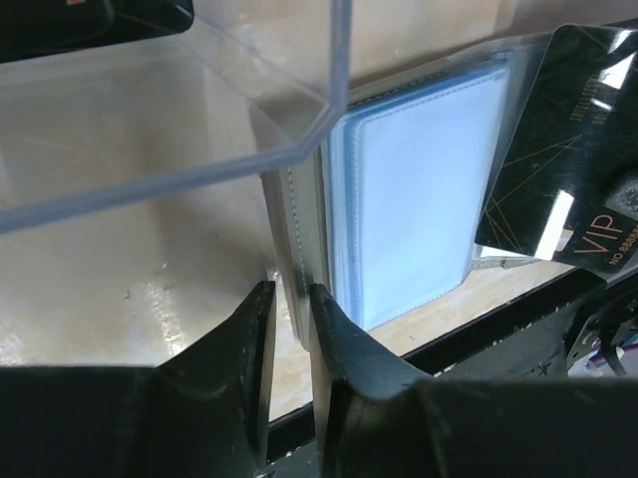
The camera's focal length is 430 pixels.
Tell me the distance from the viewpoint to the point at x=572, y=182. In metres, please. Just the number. 0.150
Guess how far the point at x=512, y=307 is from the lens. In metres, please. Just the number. 0.281
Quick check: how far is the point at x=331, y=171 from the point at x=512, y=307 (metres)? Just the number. 0.208
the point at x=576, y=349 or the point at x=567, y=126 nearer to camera point at x=567, y=126
